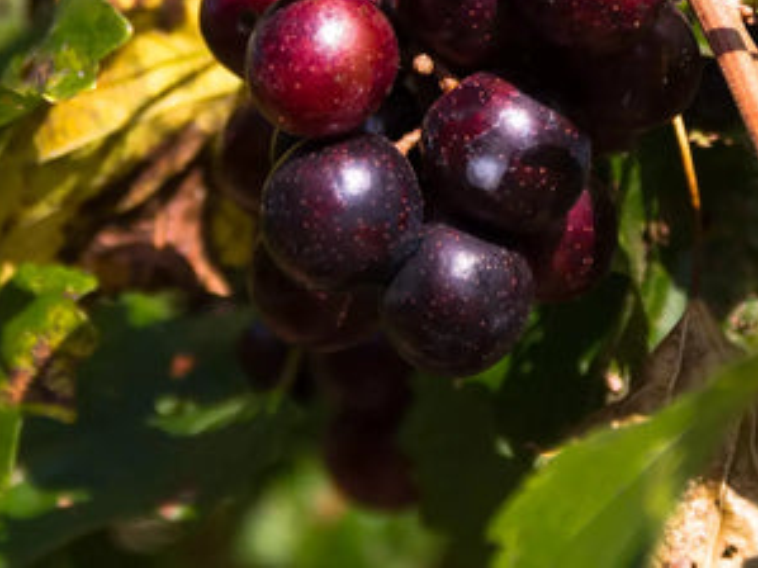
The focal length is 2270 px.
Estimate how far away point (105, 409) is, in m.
0.483
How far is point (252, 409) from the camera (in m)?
0.490
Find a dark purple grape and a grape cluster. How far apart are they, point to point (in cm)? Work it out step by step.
Dark purple grape: pixel (503, 155), depth ≈ 33.1 cm
Grape cluster: pixel (437, 59), depth ≈ 35.2 cm
Offset across the image ≈ 1.7 cm
Depth offset = 35.2 - 33.1 = 2.1 cm
Straight-line distance = √(offset across the image² + depth offset²) = √(1.7² + 2.1²) = 2.7 cm
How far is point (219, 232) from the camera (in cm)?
42.8
